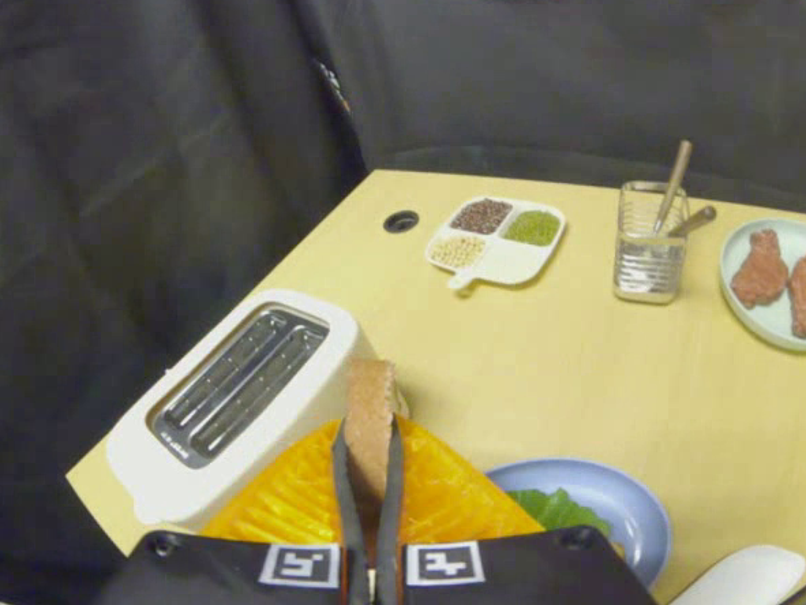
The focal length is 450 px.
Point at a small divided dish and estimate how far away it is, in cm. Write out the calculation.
Location: (480, 256)
Edges: (426, 247), (562, 234)
Apparent size = sqrt((562 - 426)^2 + (247 - 234)^2) = 137 px
Real size: about 17.2 cm
Depth = focal length * real size / apparent size = 450 * 17.2 / 137 = 56.5 cm
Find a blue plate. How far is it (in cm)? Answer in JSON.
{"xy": [602, 488], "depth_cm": 26.2}
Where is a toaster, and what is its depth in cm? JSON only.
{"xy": [250, 392], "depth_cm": 27.4}
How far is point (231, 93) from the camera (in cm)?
68.7
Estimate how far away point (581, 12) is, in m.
0.506
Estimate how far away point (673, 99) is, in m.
0.522
